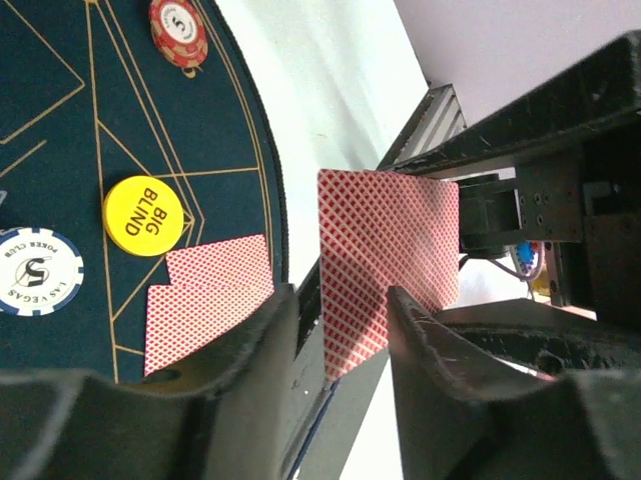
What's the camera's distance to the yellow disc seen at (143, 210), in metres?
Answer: Close to 0.265 metres.
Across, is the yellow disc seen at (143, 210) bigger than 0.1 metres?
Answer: no
